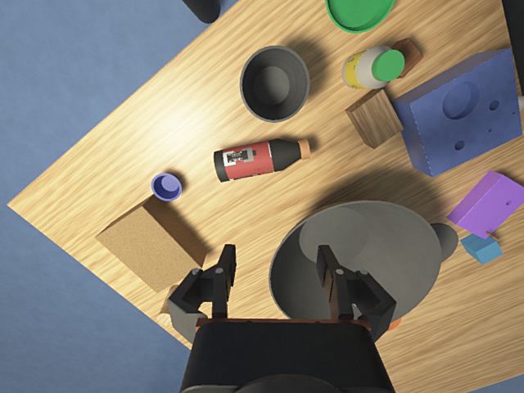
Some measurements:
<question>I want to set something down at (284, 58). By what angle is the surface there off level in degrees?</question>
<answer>81°</answer>
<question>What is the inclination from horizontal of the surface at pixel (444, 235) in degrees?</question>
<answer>0°</answer>
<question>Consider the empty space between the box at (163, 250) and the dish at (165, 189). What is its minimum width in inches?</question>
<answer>0.4 inches</answer>
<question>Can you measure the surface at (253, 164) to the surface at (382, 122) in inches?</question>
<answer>7.7 inches</answer>
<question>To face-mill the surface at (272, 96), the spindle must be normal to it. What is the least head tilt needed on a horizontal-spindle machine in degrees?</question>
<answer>90°</answer>
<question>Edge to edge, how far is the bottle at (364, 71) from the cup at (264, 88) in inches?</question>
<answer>2.5 inches</answer>
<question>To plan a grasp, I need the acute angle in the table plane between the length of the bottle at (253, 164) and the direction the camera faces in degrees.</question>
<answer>80°</answer>
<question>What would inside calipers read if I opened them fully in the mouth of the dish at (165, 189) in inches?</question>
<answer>1.7 inches</answer>
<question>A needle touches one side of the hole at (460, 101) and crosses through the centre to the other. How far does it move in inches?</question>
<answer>1.8 inches</answer>
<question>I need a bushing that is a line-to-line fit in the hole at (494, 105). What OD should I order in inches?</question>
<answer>0.5 inches</answer>
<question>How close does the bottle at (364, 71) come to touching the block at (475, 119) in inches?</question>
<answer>1.8 inches</answer>
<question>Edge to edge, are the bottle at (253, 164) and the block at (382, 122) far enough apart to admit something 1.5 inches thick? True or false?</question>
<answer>true</answer>
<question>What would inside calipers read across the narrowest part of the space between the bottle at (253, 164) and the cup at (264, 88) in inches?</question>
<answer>1.5 inches</answer>
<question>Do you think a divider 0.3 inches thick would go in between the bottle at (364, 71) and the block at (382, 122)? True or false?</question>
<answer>true</answer>
